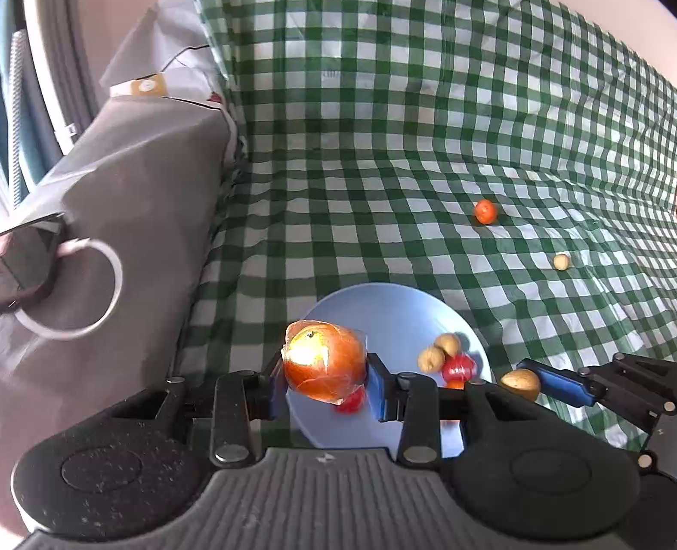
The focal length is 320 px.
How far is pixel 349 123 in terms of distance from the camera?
0.52 meters

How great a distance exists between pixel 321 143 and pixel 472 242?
30.9 centimetres

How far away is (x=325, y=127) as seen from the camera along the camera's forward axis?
0.52 meters

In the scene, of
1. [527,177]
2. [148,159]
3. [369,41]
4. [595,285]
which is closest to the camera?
[148,159]

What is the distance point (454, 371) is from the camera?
0.27m

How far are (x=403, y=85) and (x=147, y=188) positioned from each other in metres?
0.46

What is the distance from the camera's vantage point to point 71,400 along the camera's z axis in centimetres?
12.6

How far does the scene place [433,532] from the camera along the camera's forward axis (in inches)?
1.57

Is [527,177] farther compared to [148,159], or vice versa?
[527,177]

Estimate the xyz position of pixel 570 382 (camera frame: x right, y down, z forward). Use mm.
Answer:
(126, 57, 132)

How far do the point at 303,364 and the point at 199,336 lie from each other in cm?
21.2

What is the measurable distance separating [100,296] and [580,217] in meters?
0.72

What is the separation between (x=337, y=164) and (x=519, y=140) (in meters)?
0.39

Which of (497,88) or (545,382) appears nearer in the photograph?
(545,382)

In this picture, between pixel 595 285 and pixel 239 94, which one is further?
pixel 239 94

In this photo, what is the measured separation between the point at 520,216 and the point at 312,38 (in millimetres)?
460

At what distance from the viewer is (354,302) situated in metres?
0.32

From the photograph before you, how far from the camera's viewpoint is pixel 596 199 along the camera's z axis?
1.753 feet

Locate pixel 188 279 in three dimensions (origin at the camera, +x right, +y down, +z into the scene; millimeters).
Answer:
(-147, 4, 291)

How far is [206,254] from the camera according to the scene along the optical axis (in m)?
0.36

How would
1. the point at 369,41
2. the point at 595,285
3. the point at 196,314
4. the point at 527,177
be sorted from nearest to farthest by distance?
the point at 196,314 → the point at 595,285 → the point at 369,41 → the point at 527,177

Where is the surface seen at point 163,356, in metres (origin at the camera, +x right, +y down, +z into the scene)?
(-0.139, 0.065, 0.223)

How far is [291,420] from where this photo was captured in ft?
0.82
